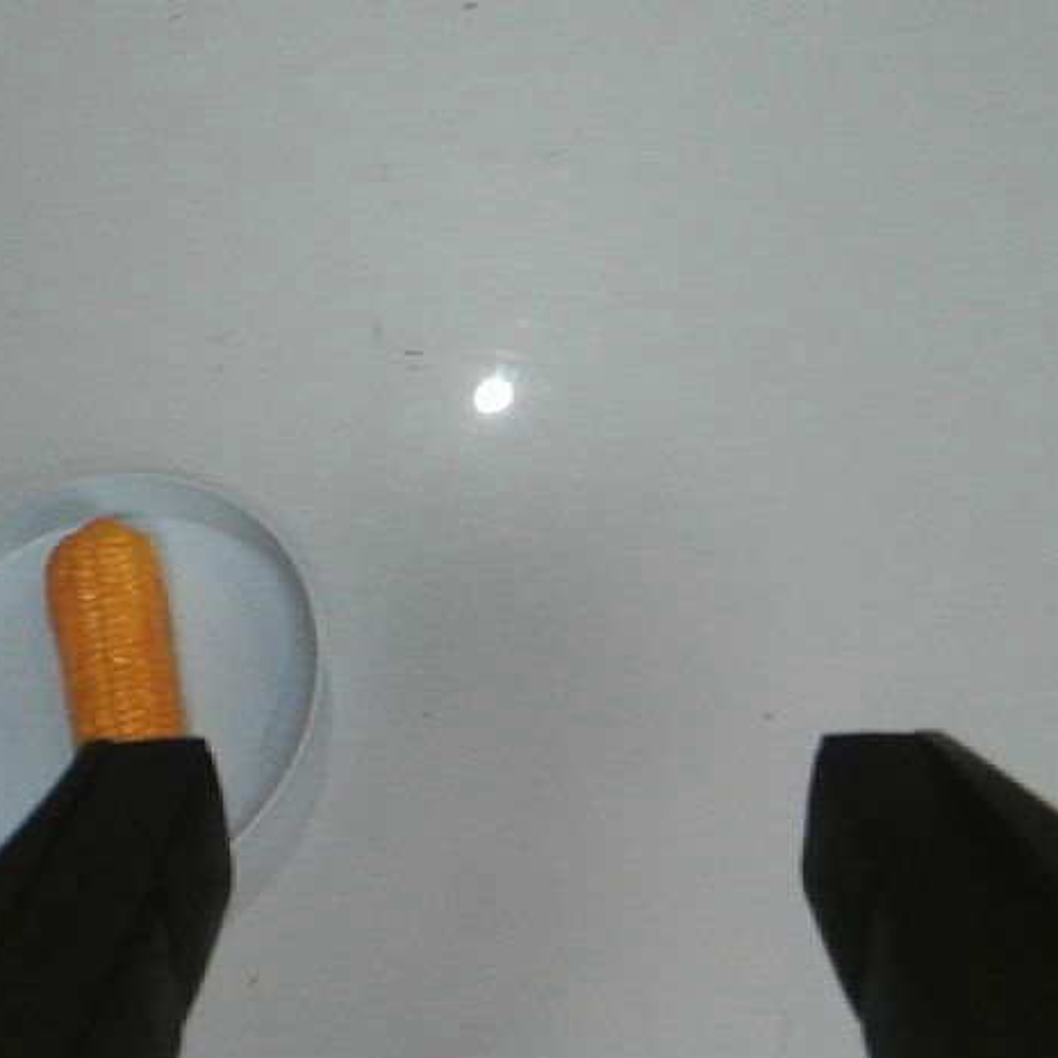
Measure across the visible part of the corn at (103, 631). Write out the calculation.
Physical size ~ 4.3 cm
Opposite edges: (57, 638), (169, 623)
Apparent size = sqrt((169 - 57)**2 + (638 - 623)**2) = 113 px
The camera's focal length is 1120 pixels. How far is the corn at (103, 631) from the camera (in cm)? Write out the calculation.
Distance from the camera = focal length * physical size / apparent size = 1120 * 4.3 / 113 = 42.6 cm
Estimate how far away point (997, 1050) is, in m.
0.07
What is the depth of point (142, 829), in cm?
9.3
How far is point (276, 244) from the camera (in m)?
0.56
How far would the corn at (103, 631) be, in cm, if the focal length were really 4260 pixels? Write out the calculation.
Distance from the camera = focal length * physical size / apparent size = 4260 * 4.3 / 113 = 162.1 cm
